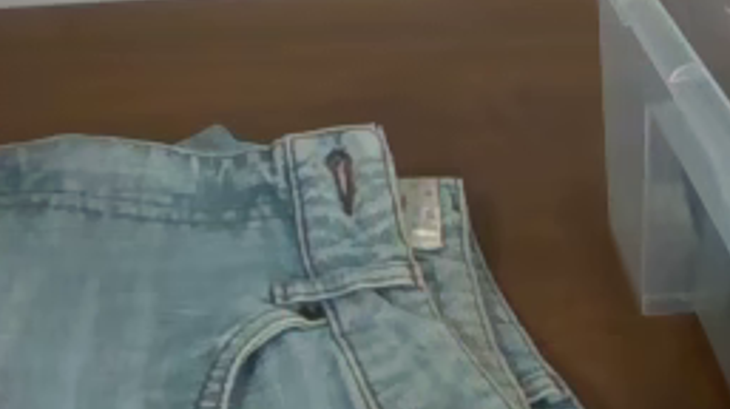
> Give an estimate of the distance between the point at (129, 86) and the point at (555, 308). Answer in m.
About 0.287 m
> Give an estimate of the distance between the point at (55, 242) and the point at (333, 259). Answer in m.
About 0.100 m
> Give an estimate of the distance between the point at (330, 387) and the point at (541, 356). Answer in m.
About 0.076 m
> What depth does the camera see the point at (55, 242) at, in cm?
About 34.8 cm
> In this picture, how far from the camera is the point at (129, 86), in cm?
About 52.8 cm
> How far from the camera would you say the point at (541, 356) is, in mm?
About 320 mm
